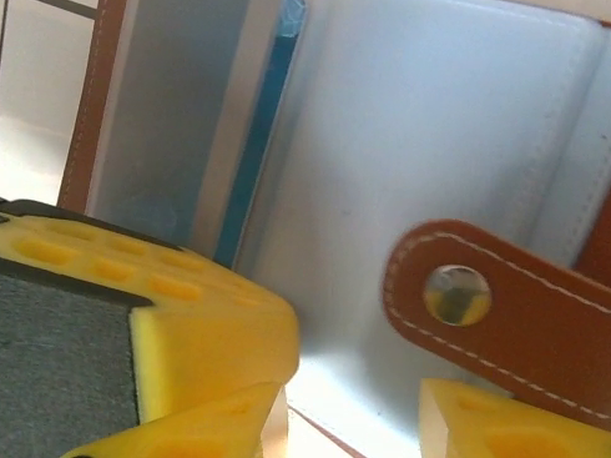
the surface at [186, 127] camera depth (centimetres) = 13.3
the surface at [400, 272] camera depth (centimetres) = 8.5
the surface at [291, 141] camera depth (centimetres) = 11.3
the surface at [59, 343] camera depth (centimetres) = 8.0
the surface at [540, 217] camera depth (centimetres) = 8.3
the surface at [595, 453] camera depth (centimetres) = 6.0
